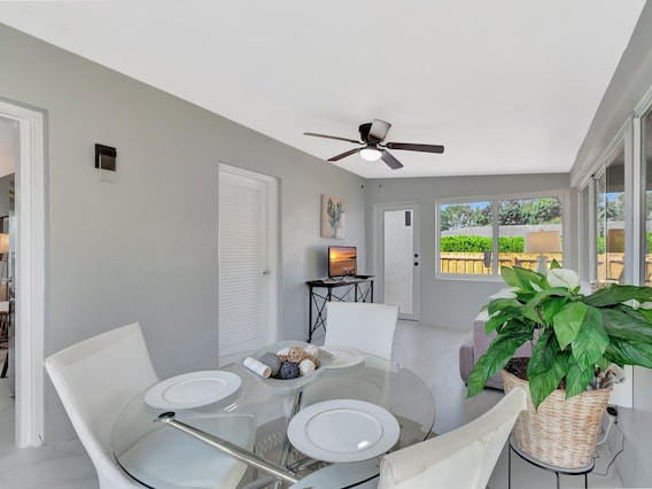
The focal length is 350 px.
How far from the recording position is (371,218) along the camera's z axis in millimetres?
5968

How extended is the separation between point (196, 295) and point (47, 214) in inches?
49.8

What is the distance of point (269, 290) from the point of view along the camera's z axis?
13.5 feet

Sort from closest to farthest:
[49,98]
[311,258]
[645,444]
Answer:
1. [645,444]
2. [49,98]
3. [311,258]

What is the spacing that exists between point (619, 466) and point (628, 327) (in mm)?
1582

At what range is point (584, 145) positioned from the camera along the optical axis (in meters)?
3.40

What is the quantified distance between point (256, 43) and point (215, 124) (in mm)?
1410

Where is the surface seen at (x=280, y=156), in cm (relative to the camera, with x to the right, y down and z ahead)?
(-53, -103, 411)

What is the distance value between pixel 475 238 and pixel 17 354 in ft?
17.3

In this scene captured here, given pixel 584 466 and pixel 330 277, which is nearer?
pixel 584 466

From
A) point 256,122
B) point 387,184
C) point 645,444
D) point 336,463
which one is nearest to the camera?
point 336,463

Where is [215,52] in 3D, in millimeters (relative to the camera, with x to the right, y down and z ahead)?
(-677, -1181, 2159)

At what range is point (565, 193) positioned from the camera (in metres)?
4.72

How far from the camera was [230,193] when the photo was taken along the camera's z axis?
3675 millimetres

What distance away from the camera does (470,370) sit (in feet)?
9.82

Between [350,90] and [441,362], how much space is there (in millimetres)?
2883

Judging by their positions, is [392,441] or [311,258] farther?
[311,258]

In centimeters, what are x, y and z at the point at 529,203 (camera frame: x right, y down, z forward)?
(297, -59, 493)

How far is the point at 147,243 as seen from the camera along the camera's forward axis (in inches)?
108

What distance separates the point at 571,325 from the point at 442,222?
4908mm

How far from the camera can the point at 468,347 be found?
3.05m

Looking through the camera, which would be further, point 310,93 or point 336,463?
point 310,93

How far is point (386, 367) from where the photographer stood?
1.87 m
